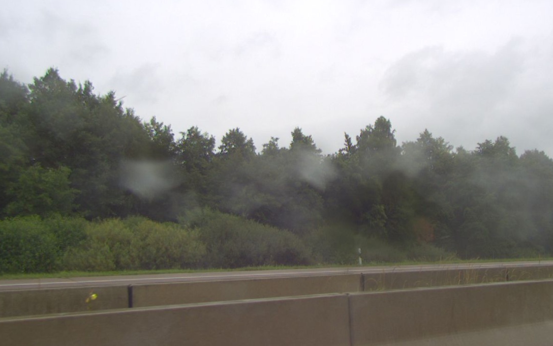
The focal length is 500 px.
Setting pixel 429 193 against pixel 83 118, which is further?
pixel 429 193

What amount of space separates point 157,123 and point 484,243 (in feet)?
149

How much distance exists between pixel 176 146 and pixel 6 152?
65.4 feet

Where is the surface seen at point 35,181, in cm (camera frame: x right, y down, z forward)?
(-1768, 63, 3707)

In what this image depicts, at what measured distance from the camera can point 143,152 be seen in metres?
49.5

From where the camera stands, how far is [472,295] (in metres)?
5.54

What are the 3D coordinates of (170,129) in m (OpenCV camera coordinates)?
(-11.76, -4.56, 56.17)

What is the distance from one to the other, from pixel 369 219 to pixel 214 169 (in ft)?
61.5

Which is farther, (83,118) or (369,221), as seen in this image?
(369,221)

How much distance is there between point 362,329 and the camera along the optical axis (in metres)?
4.64

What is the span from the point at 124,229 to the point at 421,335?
23.4 meters

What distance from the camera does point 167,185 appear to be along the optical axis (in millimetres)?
53751

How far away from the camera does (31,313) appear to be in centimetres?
517

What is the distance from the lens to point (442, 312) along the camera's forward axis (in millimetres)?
5170

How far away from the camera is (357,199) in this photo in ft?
183

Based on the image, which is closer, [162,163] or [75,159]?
[75,159]

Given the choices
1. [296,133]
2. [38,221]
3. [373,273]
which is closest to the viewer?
[373,273]

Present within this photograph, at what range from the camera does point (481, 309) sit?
5.52m

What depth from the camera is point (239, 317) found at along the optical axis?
398cm

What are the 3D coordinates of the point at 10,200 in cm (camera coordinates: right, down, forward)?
(-1881, 186, 3556)

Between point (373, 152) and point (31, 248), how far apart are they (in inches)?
1959

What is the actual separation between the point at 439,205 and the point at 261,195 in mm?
35027

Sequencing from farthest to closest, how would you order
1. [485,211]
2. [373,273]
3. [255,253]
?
[485,211] → [255,253] → [373,273]
